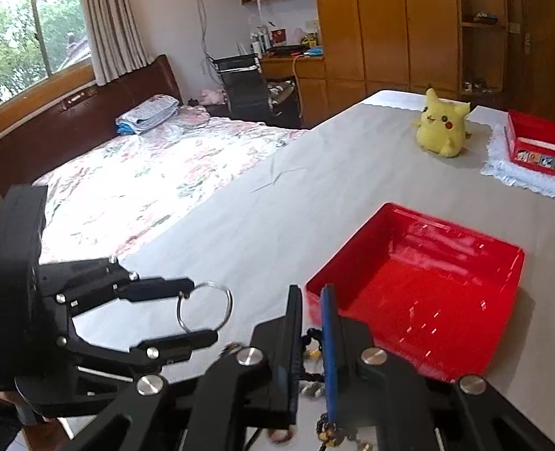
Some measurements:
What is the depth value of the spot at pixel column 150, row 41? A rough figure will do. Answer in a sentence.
Seen from the camera, the spot at pixel column 150, row 41 lies at a depth of 234 centimeters.
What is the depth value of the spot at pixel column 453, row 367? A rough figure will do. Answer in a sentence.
Seen from the camera, the spot at pixel column 453, row 367 lies at a depth of 33 centimeters.
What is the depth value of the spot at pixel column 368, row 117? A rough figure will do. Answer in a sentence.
Seen from the camera, the spot at pixel column 368, row 117 lies at a depth of 99 centimeters.
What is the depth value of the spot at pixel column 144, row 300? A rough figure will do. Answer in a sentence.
Seen from the camera, the spot at pixel column 144, row 300 lies at a depth of 23 centimeters.
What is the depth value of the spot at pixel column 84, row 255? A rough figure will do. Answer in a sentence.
Seen from the camera, the spot at pixel column 84, row 255 lies at a depth of 127 centimeters.
